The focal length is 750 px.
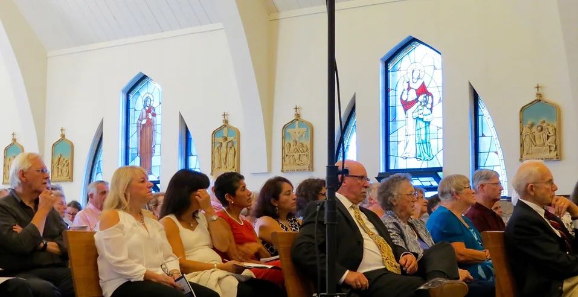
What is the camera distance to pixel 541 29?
11.5 meters

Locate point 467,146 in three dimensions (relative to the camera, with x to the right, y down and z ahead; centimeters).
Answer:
(286, -3, 1209)

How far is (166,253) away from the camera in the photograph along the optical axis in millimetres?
5027

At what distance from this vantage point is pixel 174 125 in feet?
48.9

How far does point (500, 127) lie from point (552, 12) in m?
1.91

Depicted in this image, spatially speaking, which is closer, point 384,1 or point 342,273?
point 342,273

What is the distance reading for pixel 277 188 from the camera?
6.08m

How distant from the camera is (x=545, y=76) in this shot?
1143 cm

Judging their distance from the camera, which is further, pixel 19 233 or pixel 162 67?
pixel 162 67

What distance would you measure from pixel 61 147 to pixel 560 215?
41.6 ft

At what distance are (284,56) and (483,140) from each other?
392 cm

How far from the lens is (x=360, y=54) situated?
13109 millimetres

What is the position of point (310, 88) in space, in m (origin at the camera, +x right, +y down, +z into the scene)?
(0.38, -1.08, 13.46)

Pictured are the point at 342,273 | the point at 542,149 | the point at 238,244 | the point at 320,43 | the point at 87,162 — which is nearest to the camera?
the point at 342,273

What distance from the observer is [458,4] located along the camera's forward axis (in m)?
12.3

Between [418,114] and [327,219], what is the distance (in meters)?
9.28

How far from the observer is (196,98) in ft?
48.0

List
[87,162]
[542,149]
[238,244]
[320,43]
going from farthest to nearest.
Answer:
[87,162] > [320,43] > [542,149] > [238,244]

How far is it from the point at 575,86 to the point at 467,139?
6.06ft

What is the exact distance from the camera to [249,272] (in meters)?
5.23

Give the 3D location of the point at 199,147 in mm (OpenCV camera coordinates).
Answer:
(-1727, -18, 14531)

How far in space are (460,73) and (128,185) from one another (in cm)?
841
